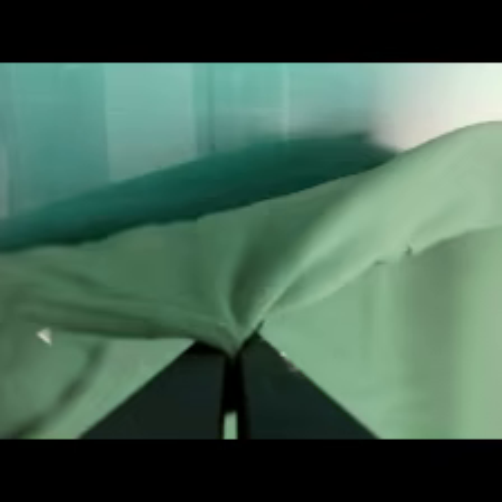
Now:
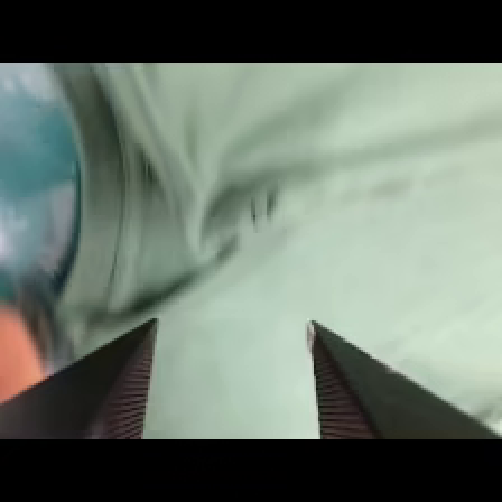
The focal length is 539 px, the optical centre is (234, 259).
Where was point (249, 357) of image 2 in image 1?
out of view
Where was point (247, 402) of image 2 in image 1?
out of view
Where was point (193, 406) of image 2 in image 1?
out of view
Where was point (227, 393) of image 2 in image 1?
out of view
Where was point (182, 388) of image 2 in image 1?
out of view
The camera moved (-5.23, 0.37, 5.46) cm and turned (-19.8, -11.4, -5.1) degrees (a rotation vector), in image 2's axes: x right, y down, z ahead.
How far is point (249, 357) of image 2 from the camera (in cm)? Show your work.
Match in image 1: out of view, so can't triangulate
Depth ≈ 32.0 cm
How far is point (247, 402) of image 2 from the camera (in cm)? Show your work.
Match in image 1: out of view, so can't triangulate
Depth ≈ 33.3 cm
